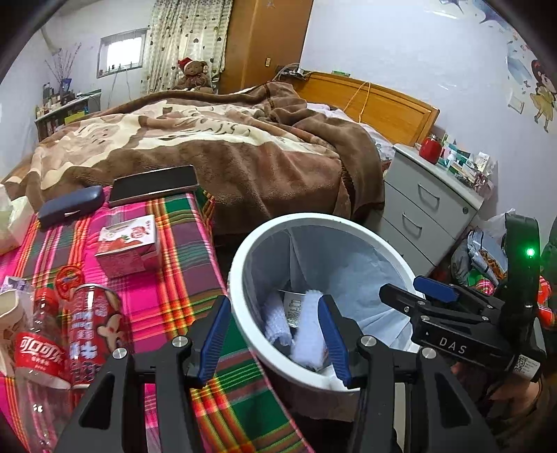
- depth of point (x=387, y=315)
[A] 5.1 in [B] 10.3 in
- B
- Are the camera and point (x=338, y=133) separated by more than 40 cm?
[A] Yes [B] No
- A
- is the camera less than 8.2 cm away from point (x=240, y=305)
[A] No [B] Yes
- A
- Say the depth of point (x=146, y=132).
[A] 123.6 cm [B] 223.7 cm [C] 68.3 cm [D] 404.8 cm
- C
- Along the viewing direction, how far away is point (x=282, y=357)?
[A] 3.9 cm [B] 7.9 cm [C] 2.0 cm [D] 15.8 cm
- D
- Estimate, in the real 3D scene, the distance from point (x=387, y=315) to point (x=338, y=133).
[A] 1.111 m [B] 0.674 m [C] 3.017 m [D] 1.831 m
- B
